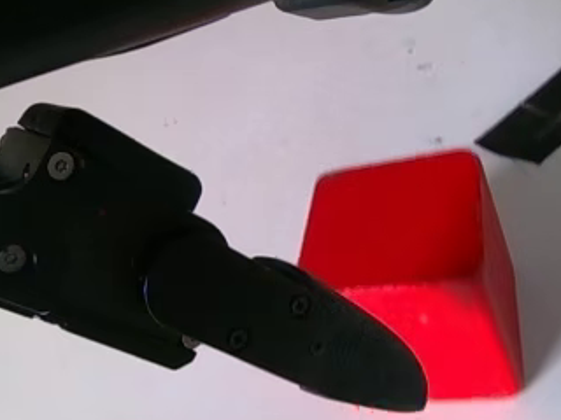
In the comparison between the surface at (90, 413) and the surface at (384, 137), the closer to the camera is the surface at (90, 413).
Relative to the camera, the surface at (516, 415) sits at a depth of 0.203m.
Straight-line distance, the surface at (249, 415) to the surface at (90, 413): 0.064m.
